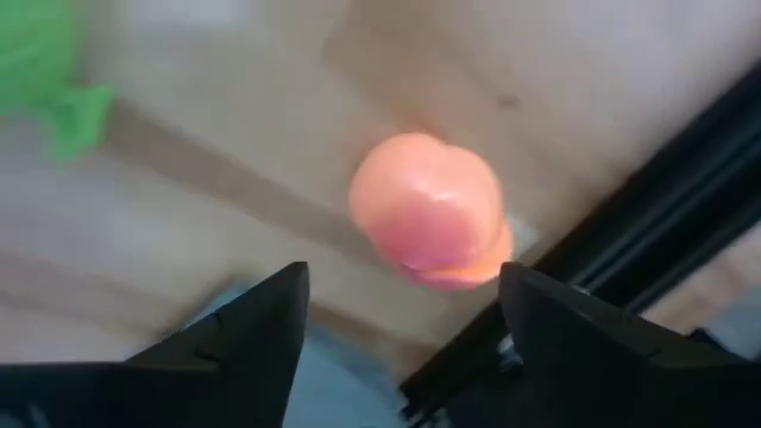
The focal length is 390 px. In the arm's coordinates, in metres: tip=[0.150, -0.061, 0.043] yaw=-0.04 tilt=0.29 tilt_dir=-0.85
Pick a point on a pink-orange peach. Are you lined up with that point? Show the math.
Pink-orange peach: pixel (426, 214)
Spot straight below the gripper: (391, 217)
Offset right in the image ≈ 0.012 m
Offset up in the image ≈ 0.002 m
Image right, in the arm's axes = (cos(yaw), sin(yaw)) = (cos(-0.04), sin(-0.04)) = (0.999, -0.040)
Image up, in the arm's axes = (-sin(yaw), cos(yaw)) = (0.040, 0.999)
Move = offset right × image right + offset up × image up = 0.012 × (0.999, -0.040) + 0.002 × (0.040, 0.999) = (0.012, 0.002) m
New position = tip + move = (0.150, -0.061) + (0.012, 0.002) = (0.162, -0.059) m
Distance to move = √(0.012² + 0.002²) = 0.012 m
Lined up (within 0.02 m)? 0.012 < 0.02, so yes
